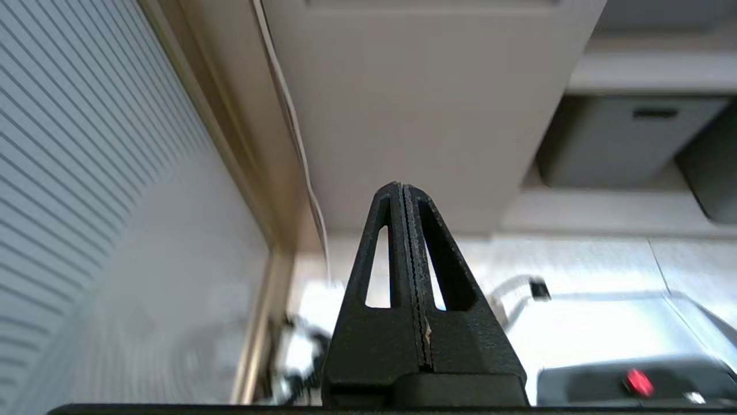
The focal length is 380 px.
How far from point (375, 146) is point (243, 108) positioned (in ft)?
0.747

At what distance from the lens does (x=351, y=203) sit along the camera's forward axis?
808 mm

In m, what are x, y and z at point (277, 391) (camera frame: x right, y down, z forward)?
(-0.167, 0.334, 0.696)

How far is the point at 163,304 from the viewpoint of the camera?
16.80 inches

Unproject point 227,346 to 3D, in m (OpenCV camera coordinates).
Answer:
(-0.221, 0.213, 0.593)

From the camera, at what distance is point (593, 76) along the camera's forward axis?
55.3cm

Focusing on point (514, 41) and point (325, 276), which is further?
point (325, 276)

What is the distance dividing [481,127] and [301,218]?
403 mm

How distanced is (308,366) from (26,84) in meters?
0.605

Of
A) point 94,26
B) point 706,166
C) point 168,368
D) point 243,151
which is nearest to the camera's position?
point 94,26

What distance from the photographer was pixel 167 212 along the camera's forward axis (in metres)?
0.426

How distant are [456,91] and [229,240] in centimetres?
41.1

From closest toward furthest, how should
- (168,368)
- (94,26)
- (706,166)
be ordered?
(94,26) → (168,368) → (706,166)

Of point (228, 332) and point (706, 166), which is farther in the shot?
point (706, 166)

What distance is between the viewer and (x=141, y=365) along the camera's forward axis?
0.392 meters

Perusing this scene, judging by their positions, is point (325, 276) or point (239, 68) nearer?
point (239, 68)

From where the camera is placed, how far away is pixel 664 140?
753mm

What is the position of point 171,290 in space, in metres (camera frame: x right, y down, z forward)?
(-0.230, 0.093, 0.441)

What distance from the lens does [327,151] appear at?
0.671 m

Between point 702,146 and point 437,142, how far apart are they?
0.697 meters

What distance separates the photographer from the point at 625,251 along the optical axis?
872 mm

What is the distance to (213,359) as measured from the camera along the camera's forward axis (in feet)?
1.804

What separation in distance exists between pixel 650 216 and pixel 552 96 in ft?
1.770
